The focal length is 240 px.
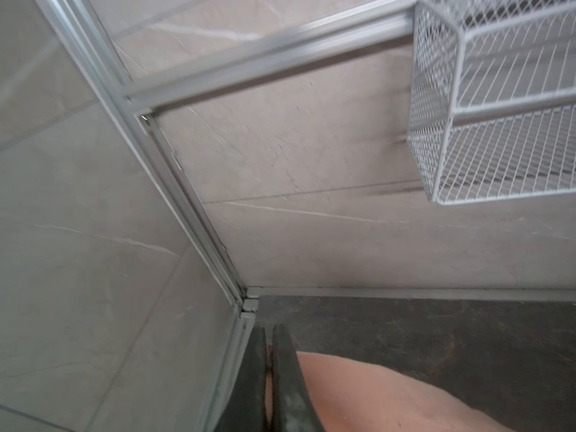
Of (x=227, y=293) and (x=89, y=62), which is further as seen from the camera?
(x=227, y=293)

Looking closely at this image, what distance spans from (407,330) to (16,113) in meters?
0.58

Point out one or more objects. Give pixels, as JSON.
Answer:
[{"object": "white wire mesh shelf", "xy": [524, 112]}]

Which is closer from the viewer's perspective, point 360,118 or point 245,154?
point 360,118

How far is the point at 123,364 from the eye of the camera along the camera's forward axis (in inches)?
12.06

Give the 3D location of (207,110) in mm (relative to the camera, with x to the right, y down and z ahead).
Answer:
(-111, -134, 316)

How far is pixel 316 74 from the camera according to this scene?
273mm

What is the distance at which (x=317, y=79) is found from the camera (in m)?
0.28

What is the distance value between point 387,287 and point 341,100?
1.161ft

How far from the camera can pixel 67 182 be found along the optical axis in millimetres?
253

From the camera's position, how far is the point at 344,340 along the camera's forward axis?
0.44 metres

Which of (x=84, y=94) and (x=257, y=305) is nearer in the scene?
(x=84, y=94)

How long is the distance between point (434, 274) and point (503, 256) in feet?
0.33

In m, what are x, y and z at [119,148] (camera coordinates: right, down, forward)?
(-0.235, -0.088, 0.318)

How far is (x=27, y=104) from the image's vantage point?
22.1cm

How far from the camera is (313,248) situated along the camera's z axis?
0.46 meters

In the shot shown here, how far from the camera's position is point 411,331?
425 mm

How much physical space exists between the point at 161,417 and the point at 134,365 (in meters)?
0.10
